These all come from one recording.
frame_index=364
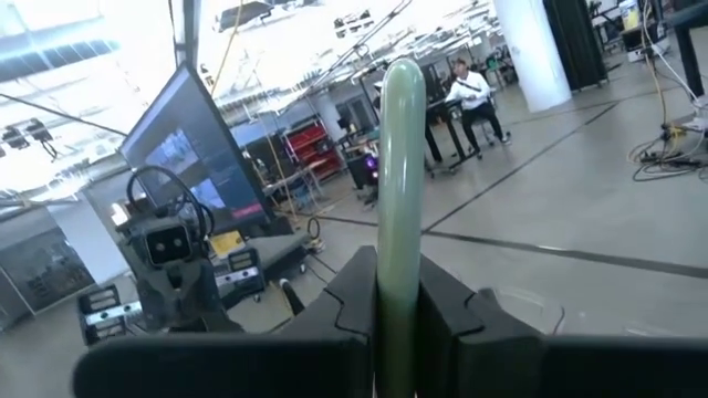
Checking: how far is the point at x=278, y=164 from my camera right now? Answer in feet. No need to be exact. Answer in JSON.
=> {"answer_ft": 18}
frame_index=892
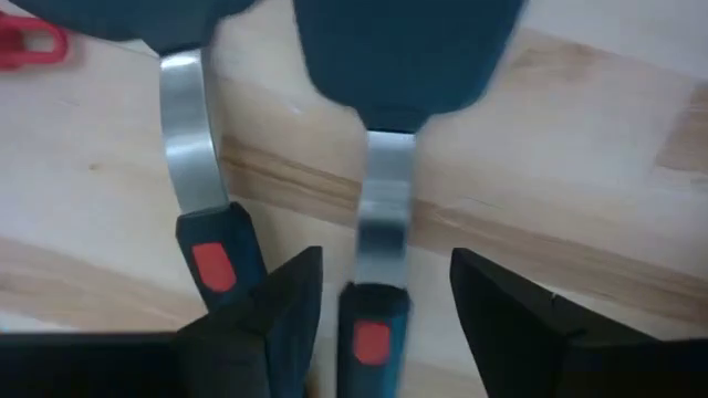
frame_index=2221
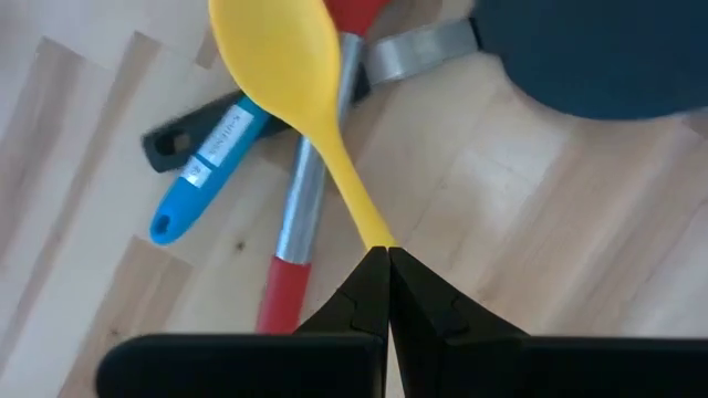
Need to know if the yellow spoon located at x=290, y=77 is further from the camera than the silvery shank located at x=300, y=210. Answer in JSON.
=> {"answer": false}
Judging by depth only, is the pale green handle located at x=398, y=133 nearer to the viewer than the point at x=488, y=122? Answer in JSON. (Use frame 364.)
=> {"answer": true}
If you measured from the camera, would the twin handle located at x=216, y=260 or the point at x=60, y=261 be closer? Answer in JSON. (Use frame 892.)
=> {"answer": "twin handle located at x=216, y=260"}
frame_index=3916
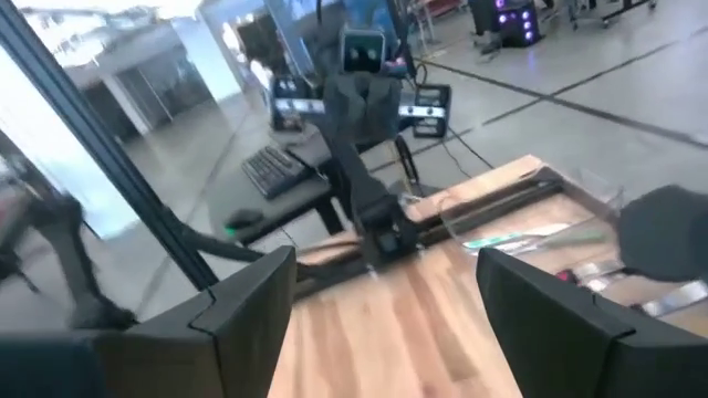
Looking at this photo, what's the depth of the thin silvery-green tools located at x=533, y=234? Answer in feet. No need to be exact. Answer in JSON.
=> {"answer_ft": 2}
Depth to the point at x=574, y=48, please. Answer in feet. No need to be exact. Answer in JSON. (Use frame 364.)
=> {"answer_ft": 18}
